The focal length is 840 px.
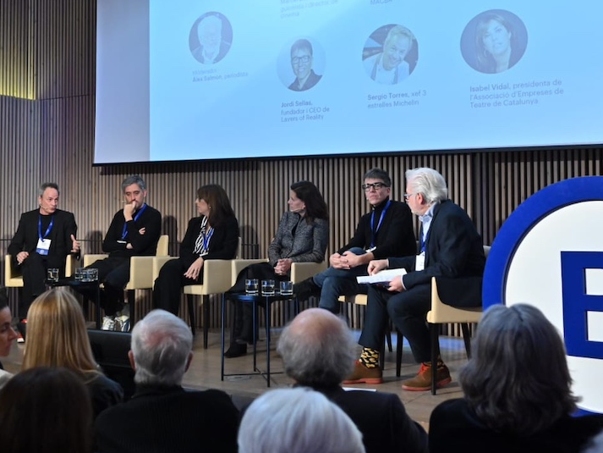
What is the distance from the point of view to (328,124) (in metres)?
6.82

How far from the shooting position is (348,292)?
563 centimetres

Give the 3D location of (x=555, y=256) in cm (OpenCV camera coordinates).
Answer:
(104, 12, 354)

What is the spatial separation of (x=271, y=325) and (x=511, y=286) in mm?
3982

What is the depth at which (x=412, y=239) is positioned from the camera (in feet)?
18.6

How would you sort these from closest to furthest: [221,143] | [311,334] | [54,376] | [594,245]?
[54,376] < [311,334] < [594,245] < [221,143]

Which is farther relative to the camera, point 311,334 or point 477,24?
point 477,24

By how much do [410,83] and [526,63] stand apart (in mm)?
875

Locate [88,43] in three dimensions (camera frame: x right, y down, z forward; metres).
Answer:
(-2.20, -1.89, 8.50)

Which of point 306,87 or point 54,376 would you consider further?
point 306,87

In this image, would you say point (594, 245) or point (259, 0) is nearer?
point (594, 245)

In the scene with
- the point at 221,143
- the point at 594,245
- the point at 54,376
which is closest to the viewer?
the point at 54,376

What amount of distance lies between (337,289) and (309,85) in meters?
2.05

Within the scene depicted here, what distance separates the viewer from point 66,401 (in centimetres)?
143

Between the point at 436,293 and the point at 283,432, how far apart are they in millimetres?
3486

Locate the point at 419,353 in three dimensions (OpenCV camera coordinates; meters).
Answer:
(0.68, 0.73, 4.97)

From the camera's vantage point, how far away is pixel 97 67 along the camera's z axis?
8.20m

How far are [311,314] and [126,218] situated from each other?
5.25 m

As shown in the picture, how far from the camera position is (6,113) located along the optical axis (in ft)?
28.1

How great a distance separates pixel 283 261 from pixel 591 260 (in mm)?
2958

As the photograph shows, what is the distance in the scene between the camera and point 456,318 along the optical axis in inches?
183

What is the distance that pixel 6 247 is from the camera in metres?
8.58

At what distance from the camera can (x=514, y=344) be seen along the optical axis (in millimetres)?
1882
